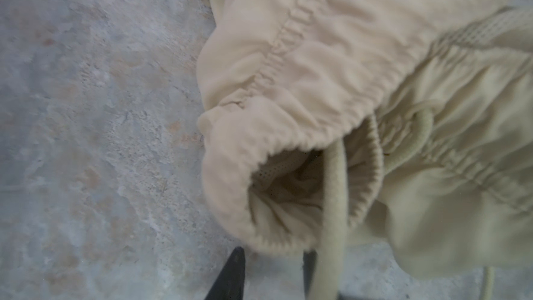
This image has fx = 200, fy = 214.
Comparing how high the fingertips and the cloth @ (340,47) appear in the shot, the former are lower.
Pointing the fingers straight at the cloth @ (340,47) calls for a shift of 0.8 in to the right and 3.3 in up.
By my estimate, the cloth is 2.4 in from the camera.
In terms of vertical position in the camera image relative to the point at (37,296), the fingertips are further up.
